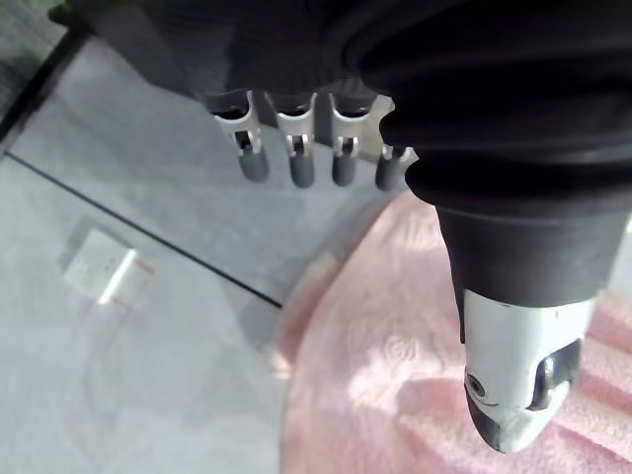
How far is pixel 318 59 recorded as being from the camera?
74 millimetres

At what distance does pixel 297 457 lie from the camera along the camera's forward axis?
22.5 centimetres

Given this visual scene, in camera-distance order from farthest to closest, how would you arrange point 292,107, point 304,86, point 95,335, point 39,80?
point 39,80, point 95,335, point 292,107, point 304,86

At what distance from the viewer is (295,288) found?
32.3 centimetres

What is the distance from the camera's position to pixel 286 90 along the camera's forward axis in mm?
91

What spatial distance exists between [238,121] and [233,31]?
0.069 m

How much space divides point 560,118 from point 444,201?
0.024 meters

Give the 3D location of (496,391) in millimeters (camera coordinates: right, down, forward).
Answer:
(49, 41, 85)

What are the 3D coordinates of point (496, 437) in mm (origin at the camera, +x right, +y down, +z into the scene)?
(57, 63, 98)

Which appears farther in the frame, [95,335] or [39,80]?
[39,80]

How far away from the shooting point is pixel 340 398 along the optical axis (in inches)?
8.92

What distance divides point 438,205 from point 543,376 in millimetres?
53

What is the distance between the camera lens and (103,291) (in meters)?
0.377

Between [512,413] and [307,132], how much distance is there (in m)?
0.145

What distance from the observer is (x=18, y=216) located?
0.433m

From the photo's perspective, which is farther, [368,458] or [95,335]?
[95,335]

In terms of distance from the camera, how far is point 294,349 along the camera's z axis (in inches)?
11.69

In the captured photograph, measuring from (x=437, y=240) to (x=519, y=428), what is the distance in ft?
0.585

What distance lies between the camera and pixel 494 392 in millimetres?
86

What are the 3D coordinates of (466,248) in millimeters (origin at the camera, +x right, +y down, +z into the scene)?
(32, 1, 68)

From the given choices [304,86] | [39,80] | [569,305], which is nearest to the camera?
[569,305]

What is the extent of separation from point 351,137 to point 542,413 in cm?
13.3

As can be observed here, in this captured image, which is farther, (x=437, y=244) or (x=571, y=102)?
(x=437, y=244)
